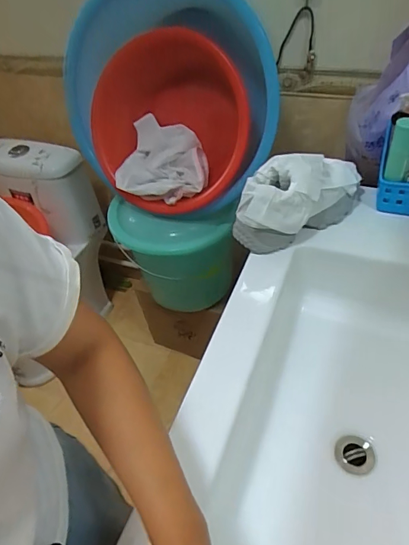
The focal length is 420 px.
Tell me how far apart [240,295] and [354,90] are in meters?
0.491

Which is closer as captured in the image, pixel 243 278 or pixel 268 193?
pixel 268 193

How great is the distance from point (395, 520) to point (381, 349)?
28.7cm

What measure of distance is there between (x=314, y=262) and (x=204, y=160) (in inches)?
15.14

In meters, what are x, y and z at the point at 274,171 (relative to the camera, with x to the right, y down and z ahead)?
(0.120, -0.174, 0.728)

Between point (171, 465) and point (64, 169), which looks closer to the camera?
point (171, 465)

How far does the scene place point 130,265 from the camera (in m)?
1.635

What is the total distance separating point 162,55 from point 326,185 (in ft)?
1.364

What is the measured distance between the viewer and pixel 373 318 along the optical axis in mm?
790

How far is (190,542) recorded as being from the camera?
348 mm

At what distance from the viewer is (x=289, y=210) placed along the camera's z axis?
707mm

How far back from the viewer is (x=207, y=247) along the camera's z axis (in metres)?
1.055

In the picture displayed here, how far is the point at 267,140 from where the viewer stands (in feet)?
3.340

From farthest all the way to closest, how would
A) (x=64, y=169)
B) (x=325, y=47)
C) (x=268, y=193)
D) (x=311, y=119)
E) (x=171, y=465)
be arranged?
(x=64, y=169) → (x=311, y=119) → (x=325, y=47) → (x=268, y=193) → (x=171, y=465)

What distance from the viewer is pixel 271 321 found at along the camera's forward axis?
81.6 cm

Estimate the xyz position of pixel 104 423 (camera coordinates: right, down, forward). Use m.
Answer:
(-0.094, 0.141, 0.394)

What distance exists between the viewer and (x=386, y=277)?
0.763 metres

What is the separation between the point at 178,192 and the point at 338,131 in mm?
408

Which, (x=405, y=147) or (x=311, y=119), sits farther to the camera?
(x=311, y=119)

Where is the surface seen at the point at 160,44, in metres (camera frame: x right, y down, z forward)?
(-0.084, -0.440, 0.813)

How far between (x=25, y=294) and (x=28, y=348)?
2.36 inches

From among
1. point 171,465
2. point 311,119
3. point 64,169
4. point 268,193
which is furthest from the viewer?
point 64,169

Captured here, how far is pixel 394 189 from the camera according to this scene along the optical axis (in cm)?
77.1
